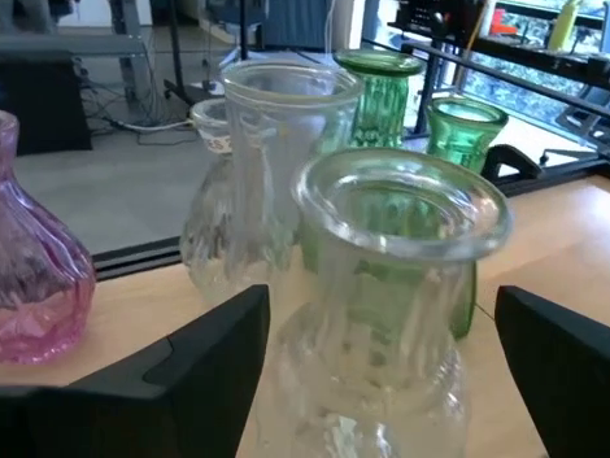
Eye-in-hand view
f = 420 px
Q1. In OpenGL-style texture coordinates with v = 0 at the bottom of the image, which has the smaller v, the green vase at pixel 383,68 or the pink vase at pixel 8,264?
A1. the pink vase

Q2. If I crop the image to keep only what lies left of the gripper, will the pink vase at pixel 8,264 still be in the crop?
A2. yes

